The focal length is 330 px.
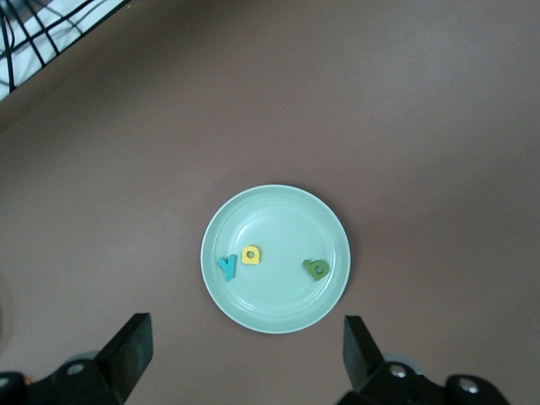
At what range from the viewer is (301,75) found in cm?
44.5

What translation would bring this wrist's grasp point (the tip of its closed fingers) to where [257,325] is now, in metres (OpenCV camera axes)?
(-0.009, 0.105, 0.278)

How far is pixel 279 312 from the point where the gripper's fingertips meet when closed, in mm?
302

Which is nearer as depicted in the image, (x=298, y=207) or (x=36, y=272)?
(x=298, y=207)

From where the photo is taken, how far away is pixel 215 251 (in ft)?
1.482

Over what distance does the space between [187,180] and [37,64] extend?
0.928ft

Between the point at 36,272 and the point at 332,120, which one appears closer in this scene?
the point at 332,120

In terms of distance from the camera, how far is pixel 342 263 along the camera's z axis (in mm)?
432

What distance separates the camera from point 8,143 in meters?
0.482

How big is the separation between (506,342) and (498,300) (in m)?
0.057

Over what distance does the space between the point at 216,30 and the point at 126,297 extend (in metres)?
0.403

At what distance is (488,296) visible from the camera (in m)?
0.433

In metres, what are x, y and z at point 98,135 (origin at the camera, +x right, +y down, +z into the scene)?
(-0.252, -0.099, 0.471)

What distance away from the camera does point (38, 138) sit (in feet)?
1.570

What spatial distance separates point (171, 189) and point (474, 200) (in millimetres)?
414

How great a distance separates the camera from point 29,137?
0.480 metres

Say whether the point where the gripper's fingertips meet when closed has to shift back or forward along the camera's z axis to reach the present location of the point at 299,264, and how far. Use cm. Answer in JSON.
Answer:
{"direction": "forward", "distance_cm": 28.6}

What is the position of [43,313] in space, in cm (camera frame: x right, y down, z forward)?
(-34.4, 16.5, 48.6)

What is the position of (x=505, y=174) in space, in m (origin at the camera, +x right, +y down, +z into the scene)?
(0.309, -0.039, 0.427)

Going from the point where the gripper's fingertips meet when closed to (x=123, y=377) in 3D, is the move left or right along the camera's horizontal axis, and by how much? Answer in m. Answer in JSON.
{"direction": "left", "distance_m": 0.044}

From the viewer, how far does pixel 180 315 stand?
0.470 metres

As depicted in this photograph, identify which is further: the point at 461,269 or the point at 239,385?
the point at 239,385

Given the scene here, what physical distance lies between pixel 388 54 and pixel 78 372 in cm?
47.1

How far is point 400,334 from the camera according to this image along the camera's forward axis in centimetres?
44.5

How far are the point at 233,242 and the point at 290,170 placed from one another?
127 millimetres
